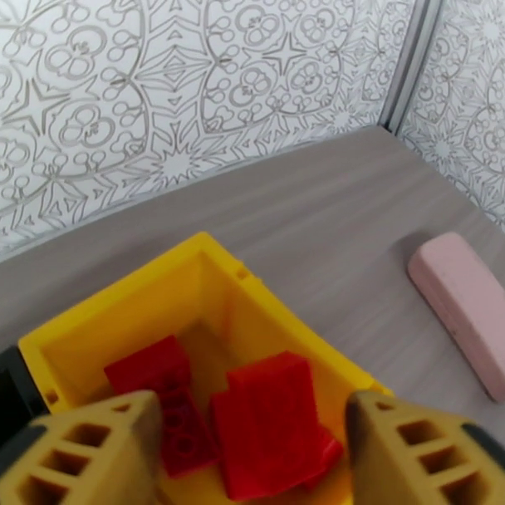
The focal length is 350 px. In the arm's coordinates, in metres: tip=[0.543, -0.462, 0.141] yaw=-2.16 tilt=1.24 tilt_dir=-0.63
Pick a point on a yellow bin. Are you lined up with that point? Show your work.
Yellow bin: at (147, 291)
Going straight down, the gripper lands at: (229, 451)
Gap right in the image ≈ -0.047 m
Gap up in the image ≈ 0.072 m
Image right, in the arm's axes = (cos(yaw), sin(yaw)) = (cos(-2.16), sin(-2.16)) = (-0.556, -0.831)
Image up, in the arm's axes = (-sin(yaw), cos(yaw)) = (0.831, -0.556)
Move = gap right × image right + gap up × image up = -0.047 × (-0.556, -0.831) + 0.072 × (0.831, -0.556) = (0.086, -0.001) m
Target = tip + move = (0.543, -0.462) + (0.086, -0.001) = (0.629, -0.463) m
Length of the move = √(0.086² + (-0.001)²) = 0.086 m
Lined up (within 0.02 m)? 0.086 ≥ 0.02, so no
